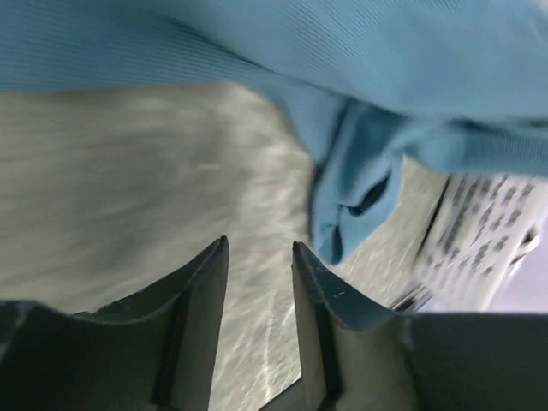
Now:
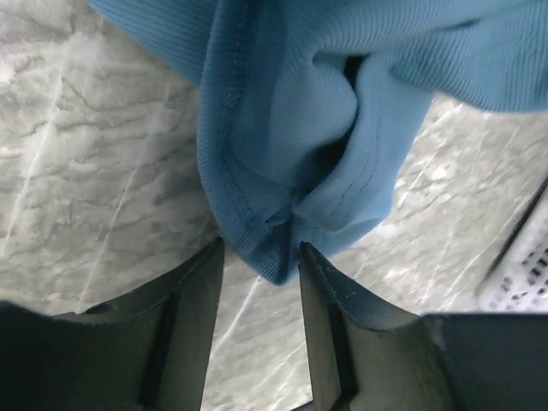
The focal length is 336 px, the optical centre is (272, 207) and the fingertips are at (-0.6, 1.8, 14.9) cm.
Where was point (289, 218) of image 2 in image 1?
[337, 225]
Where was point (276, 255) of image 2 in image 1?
[331, 247]
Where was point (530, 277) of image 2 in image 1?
[445, 249]
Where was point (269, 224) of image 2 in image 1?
[328, 228]
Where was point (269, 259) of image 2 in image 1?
[328, 249]
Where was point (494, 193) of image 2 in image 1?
[420, 200]
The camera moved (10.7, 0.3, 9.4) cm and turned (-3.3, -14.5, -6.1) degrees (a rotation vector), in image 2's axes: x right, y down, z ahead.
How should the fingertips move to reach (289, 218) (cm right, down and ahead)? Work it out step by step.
Match in image 1: (337, 225)
Lens distortion: small
Corrected for the turn = (337, 225) rotated by (3.3, 14.5, 6.1) degrees = (430, 218)
Disparity in x = 430 − 289 = 141 px
Pixels from centre = 430 − 272 = 158 px
Depth = (focal length × move right − pixels from centre × move ahead) / disparity = (336 × 10.7 − 158 × 9.4) / 141 = (3595.2 − 1485.2) / 141 = 2110 / 141 = 15.0 cm
Right of the camera = (x − centre x) × depth / focal length = (289 − 272) × 15.0 / 336 = 0.8 cm
Down from the camera = (y − centre y) × depth / focal length = (218 − 207) × 15.0 / 336 = 0.5 cm
From the fingertips = (right, down, depth) − fingertips = (0.8, 0.5, 15.0) − (-0.6, 1.8, 14.9) = (1.4, -1.3, 0.1) cm
Is that point where the fingertips would close? maybe
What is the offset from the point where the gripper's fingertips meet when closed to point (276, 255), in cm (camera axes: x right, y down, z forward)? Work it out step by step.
Match in image 1: (331, 247)
Lens distortion: small
Corrected for the turn = (331, 247) rotated by (3.3, 14.5, 6.1) degrees = (420, 241)
Disparity in x = 420 − 276 = 144 px
Pixels from centre = 420 − 272 = 148 px
Depth = (focal length × move right − pixels from centre × move ahead) / disparity = (336 × 10.7 − 148 × 9.4) / 144 = (3595.2 − 1391.2) / 144 = 2204 / 144 = 15.3 cm
Right of the camera = (x − centre x) × depth / focal length = (276 − 272) × 15.3 / 336 = 0.2 cm
Down from the camera = (y − centre y) × depth / focal length = (255 − 207) × 15.3 / 336 = 2.2 cm
From the fingertips = (right, down, depth) − fingertips = (0.2, 2.2, 15.3) − (-0.6, 1.8, 14.9) = (0.8, 0.4, 0.4) cm
Is that point where the fingertips would close? yes
